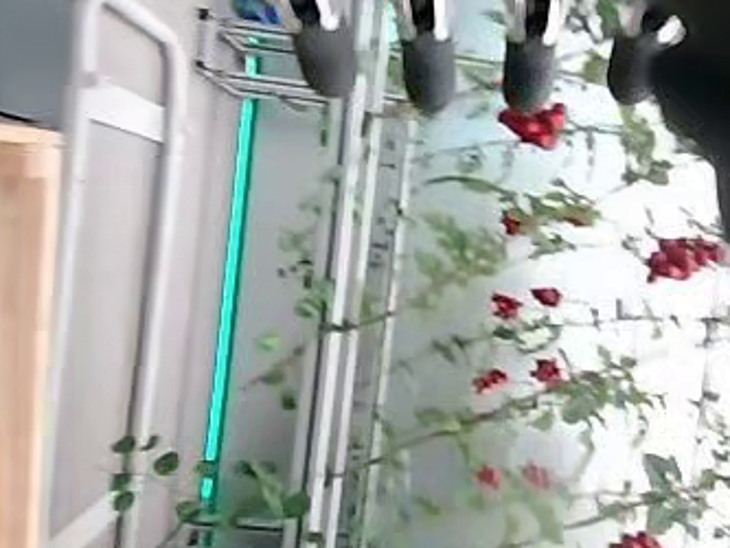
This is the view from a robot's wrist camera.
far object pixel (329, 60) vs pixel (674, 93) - Pixel (329, 60).
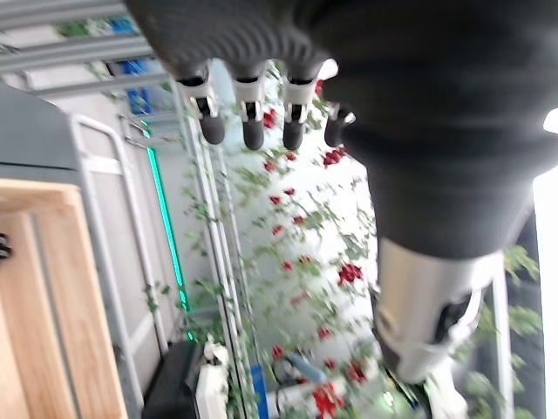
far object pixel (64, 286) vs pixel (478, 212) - Pixel (64, 286).
